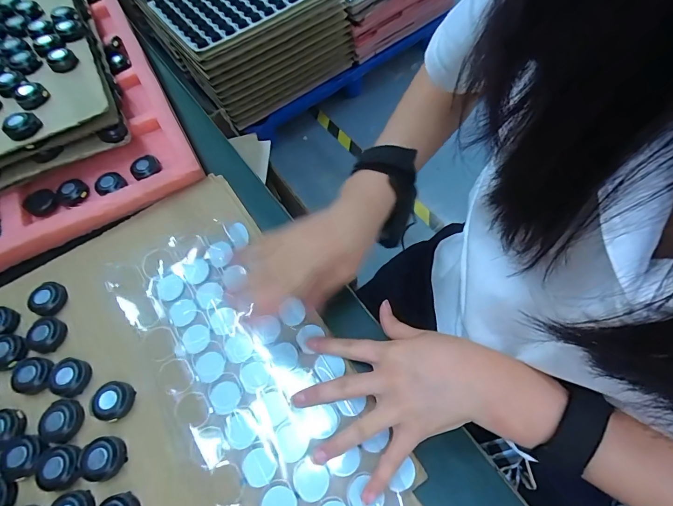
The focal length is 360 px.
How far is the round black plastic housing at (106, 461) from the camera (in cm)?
27.1
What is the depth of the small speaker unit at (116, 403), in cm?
29.1
